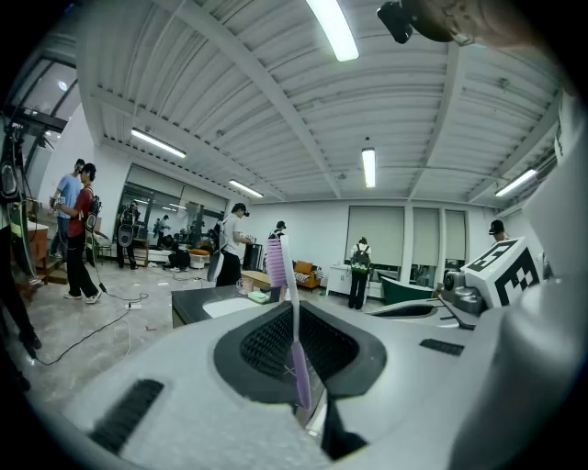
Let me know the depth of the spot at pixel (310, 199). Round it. 445 centimeters.
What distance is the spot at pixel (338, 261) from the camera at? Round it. 396 centimeters.
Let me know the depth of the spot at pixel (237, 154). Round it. 269 centimeters.
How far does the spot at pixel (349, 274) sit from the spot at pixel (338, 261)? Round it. 76 centimeters.
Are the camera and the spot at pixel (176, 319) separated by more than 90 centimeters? Nope.
